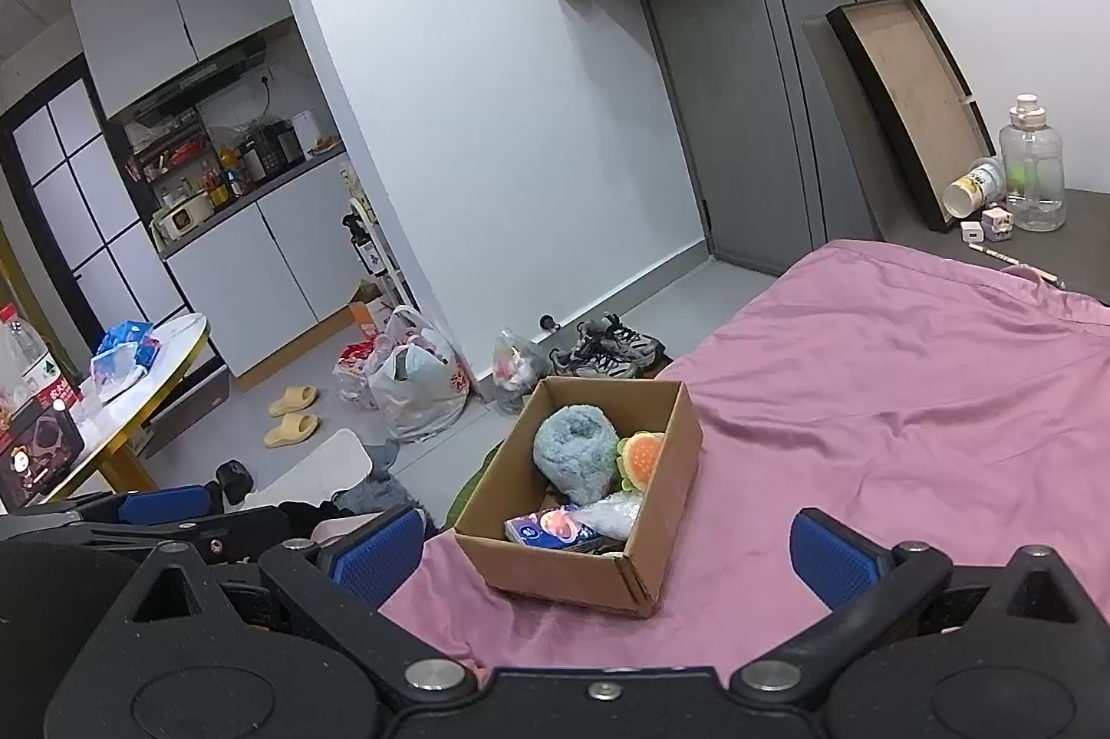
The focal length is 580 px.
Q1. Test: the box width greater than 40 cm?
A1. No

Q2. how far away is the round table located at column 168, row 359 from the box located at column 580, row 569
A2. Roughly 69.9 cm

